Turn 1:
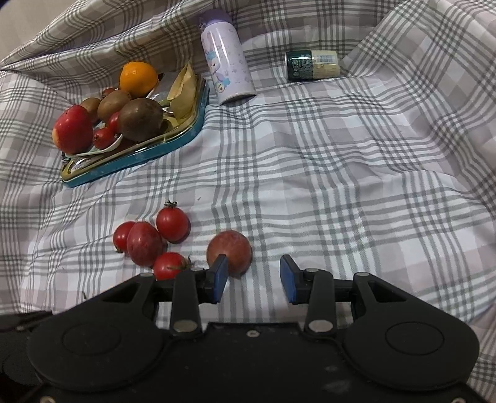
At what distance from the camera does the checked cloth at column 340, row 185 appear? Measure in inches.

8.5 in.

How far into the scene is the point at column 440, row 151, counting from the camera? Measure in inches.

8.5 in.

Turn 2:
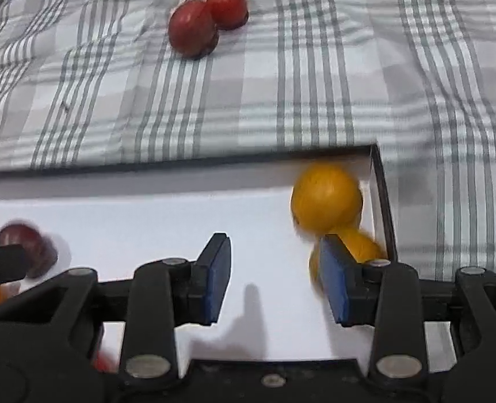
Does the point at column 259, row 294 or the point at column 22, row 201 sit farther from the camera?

The point at column 22, row 201.

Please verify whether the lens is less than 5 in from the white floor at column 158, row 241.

No.

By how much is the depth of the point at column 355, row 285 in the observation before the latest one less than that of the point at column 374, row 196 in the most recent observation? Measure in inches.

5.8 in.

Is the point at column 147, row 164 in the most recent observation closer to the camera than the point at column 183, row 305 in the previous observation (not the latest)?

No.

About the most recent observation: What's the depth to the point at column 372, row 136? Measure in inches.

10.1 in.

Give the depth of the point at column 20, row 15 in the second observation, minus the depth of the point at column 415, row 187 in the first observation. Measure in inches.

9.4 in.

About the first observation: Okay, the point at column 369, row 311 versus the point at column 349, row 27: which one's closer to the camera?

The point at column 369, row 311.

